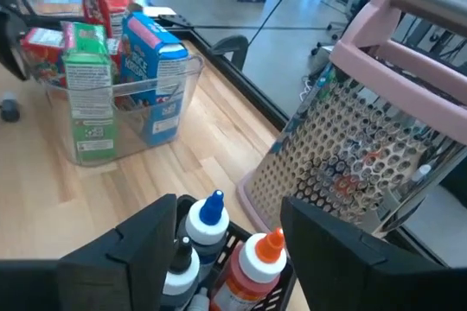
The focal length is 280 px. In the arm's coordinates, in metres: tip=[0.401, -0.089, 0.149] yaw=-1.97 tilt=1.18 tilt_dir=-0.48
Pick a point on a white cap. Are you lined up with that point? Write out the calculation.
White cap: at (260, 271)
Going straight down, the gripper lands at: (200, 282)
Gap right in the picture ≈ 0.036 m
Gap up in the picture ≈ 0.008 m
Picture right, in the arm's axes = (cos(yaw), sin(yaw)) = (cos(-1.97), sin(-1.97)) = (-0.389, -0.921)
Picture up, in the arm's axes = (-sin(yaw), cos(yaw)) = (0.921, -0.389)
Move = gap right × picture right + gap up × picture up = 0.036 × (-0.389, -0.921) + 0.008 × (0.921, -0.389) = (-0.007, -0.036) m
Goal = tip + move = (0.401, -0.089) + (-0.007, -0.036) = (0.394, -0.125) m
Distance to move = √((-0.007)² + (-0.036)²) = 0.037 m
Lined up (within 0.02 m)? 0.037 ≥ 0.02, so no
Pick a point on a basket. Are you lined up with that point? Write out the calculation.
Basket: at (139, 128)
Going straight down, the gripper lands at: (200, 282)
Gap right in the picture ≈ -0.064 m
Gap up in the picture ≈ 0.183 m
Picture right, in the arm's axes = (cos(yaw), sin(yaw)) = (cos(-1.97), sin(-1.97)) = (-0.389, -0.921)
Picture up, in the arm's axes = (-sin(yaw), cos(yaw)) = (0.921, -0.389)
Move = gap right × picture right + gap up × picture up = -0.064 × (-0.389, -0.921) + 0.183 × (0.921, -0.389) = (0.193, -0.012) m
Goal = tip + move = (0.401, -0.089) + (0.193, -0.012) = (0.594, -0.101) m
Distance to move = √(0.193² + (-0.012)²) = 0.193 m
Lined up (within 0.02 m)? 0.193 ≥ 0.02, so no
